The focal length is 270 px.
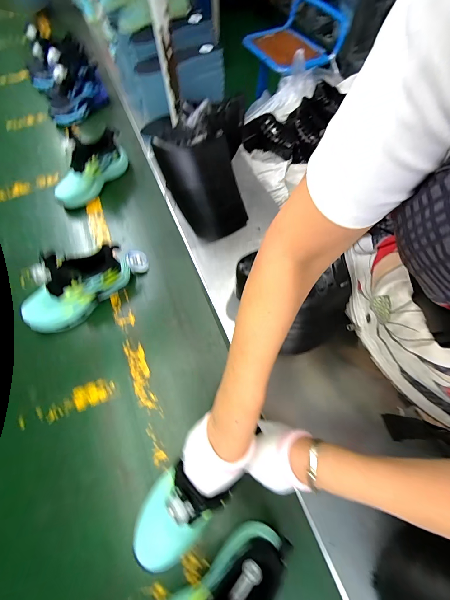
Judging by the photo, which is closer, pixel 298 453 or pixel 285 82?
pixel 298 453

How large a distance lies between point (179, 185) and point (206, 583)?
0.582m

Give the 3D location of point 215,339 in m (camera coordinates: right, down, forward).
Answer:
(-0.018, 0.077, 0.530)

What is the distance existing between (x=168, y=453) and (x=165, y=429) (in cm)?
3.7

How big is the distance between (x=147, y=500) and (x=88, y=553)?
11.3 cm

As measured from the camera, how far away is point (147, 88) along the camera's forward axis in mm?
614

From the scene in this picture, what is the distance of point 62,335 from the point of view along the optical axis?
516mm

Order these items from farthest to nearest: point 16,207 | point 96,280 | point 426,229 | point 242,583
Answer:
1. point 16,207
2. point 96,280
3. point 242,583
4. point 426,229

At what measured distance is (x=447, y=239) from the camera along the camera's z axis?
0.153 meters

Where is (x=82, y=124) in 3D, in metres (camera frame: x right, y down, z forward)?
(-0.427, -0.523, 0.799)

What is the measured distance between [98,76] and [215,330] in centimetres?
89.1

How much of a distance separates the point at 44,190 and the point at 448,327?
85.7cm

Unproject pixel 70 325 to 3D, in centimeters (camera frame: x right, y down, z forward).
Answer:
(-30.3, 5.1, 52.5)

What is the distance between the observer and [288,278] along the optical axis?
0.806 feet

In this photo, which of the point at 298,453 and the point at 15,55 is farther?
the point at 15,55

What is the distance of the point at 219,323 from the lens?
0.540 m

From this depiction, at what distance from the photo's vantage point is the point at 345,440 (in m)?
0.552

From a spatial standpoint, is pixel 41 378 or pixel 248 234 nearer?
pixel 41 378

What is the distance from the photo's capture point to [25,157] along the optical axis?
31.18 inches

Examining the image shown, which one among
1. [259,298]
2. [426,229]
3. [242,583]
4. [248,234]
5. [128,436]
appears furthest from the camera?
[248,234]

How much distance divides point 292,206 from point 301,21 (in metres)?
2.774

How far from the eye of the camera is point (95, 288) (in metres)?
0.514

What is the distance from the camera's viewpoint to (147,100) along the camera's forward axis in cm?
63.5
